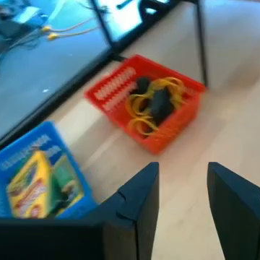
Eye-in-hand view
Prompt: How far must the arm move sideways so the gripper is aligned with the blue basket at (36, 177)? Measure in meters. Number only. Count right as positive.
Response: -0.172

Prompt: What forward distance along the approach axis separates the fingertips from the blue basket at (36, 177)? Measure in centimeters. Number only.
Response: 16.6

